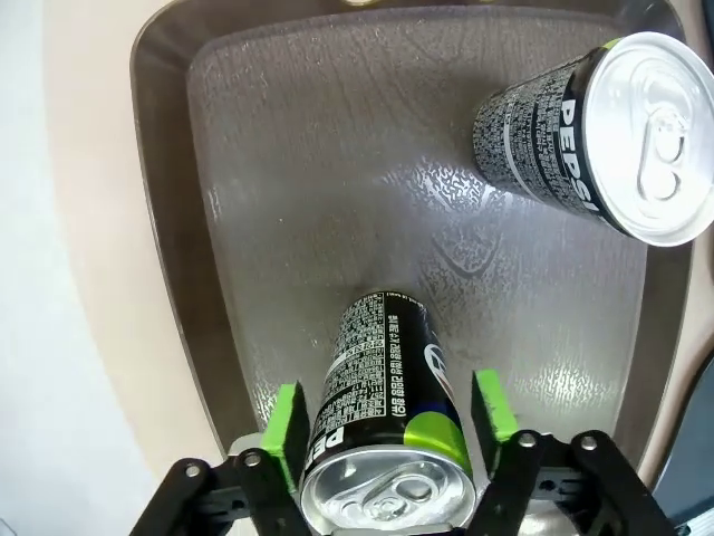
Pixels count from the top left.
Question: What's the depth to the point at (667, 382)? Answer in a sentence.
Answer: The point at (667, 382) sits about 240 millimetres away.

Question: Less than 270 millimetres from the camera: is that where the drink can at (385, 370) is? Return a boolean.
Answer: true

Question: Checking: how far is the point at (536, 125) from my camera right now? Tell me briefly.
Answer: Around 110 millimetres.

